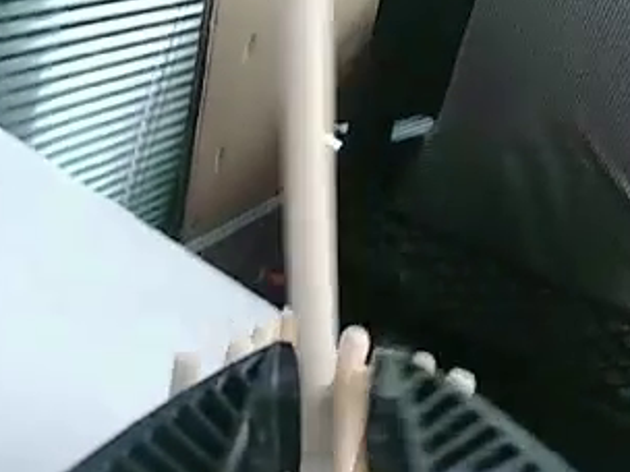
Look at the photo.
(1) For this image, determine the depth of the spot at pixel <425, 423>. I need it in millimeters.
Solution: I'd estimate 114 mm.
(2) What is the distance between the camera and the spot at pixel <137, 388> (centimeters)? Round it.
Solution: The camera is 43 cm from the spot at pixel <137, 388>.
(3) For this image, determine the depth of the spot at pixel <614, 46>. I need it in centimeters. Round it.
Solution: Roughly 67 cm.
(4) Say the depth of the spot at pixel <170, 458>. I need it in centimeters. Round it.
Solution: 11 cm.
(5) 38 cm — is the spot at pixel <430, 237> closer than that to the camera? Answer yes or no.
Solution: no
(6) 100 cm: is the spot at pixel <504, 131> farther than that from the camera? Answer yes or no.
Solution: no
